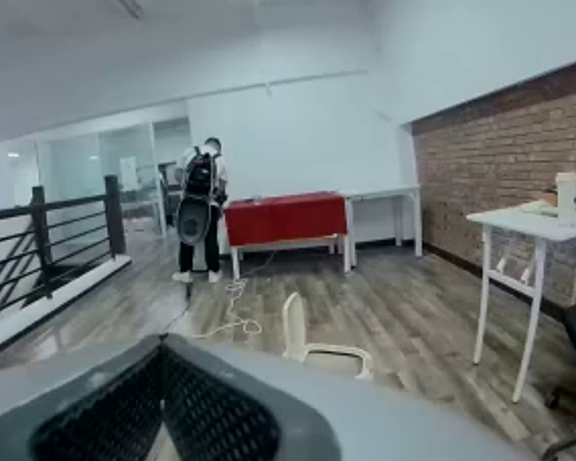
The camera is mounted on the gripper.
* **the spot at pixel (x=248, y=78) distance from lens:** 349 cm
* **the spot at pixel (x=169, y=151) distance from lens:** 435 cm
* **the spot at pixel (x=165, y=281) distance from lens:** 318 cm
* **the spot at pixel (x=126, y=325) distance from lens:** 213 cm
* **the spot at pixel (x=236, y=265) distance from lens:** 314 cm
* **the spot at pixel (x=424, y=208) distance from lens:** 369 cm
